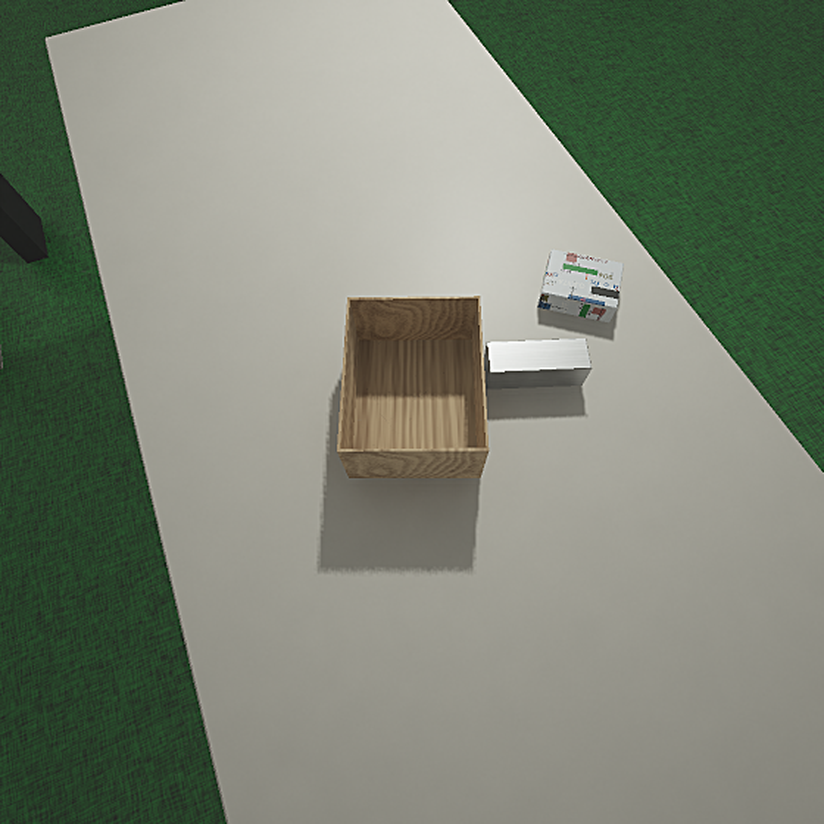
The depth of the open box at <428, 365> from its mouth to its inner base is 7 centimeters.
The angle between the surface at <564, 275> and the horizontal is 0°.
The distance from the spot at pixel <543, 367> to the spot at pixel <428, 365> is 10 centimeters.
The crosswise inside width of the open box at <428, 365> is 11 centimeters.
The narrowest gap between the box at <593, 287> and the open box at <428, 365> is 7 centimeters.
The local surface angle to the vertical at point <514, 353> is 90°.
